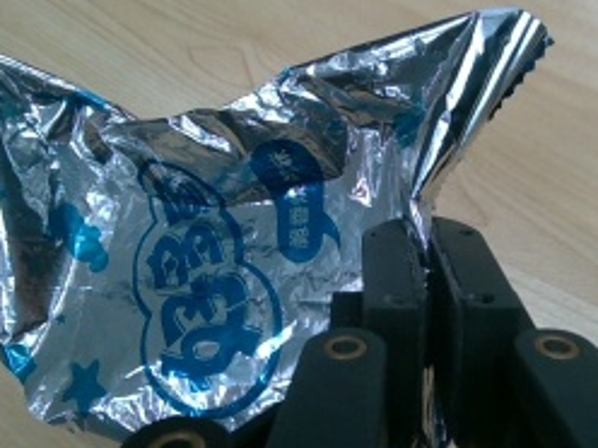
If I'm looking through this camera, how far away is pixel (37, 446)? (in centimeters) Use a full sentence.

Along the camera's viewing axis, pixel (37, 446) is 16.8 centimeters out.

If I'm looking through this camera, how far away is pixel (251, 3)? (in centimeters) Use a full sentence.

Pixel (251, 3) lies at roughly 21.7 centimeters from the camera.

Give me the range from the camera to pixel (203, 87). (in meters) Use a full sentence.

In camera coordinates, pixel (203, 87) has a depth of 0.206 meters.

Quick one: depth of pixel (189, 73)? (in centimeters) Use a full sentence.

In this image, the depth of pixel (189, 73) is roughly 20.9 centimeters.

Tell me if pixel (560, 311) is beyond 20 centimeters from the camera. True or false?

False

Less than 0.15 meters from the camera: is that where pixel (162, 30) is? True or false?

False

